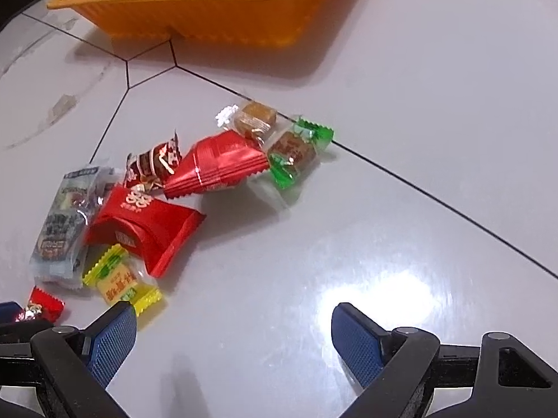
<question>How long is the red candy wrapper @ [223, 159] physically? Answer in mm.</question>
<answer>I'd say 49 millimetres.</answer>
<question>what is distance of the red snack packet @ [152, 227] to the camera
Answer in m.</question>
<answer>That's 0.219 metres.</answer>
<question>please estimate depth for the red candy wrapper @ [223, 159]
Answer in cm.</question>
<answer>The depth is 20.3 centimetres.</answer>
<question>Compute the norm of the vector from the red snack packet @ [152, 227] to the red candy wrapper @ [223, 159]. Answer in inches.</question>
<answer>Best guess: 2.1 inches.</answer>
